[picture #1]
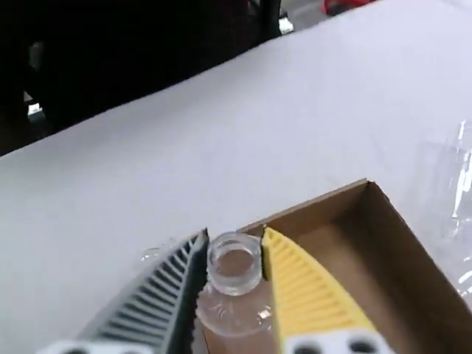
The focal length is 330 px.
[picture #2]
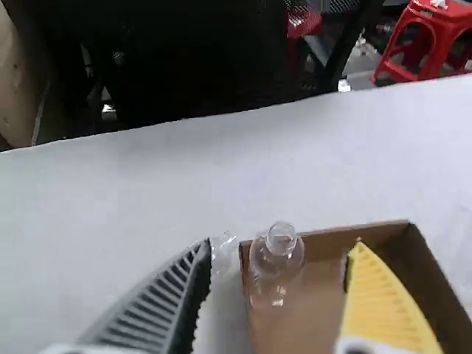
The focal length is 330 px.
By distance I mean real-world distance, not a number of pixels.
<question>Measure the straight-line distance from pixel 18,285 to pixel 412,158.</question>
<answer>44.0 cm</answer>
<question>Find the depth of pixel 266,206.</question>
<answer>35.6 cm</answer>
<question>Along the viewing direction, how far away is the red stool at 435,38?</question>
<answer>141.7 cm</answer>
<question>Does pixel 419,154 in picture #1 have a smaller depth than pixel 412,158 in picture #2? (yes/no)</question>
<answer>yes</answer>
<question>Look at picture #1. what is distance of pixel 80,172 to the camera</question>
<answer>35.3 cm</answer>
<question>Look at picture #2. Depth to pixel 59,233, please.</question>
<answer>33.4 cm</answer>
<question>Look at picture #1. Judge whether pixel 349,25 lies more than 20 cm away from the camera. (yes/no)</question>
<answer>yes</answer>
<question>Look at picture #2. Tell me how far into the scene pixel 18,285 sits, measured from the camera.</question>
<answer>30.1 cm</answer>
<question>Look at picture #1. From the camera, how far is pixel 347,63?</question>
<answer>41.4 cm</answer>
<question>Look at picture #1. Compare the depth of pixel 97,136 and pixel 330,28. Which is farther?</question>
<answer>pixel 330,28</answer>
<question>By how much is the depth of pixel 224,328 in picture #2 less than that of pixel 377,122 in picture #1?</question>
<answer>8.1 cm</answer>
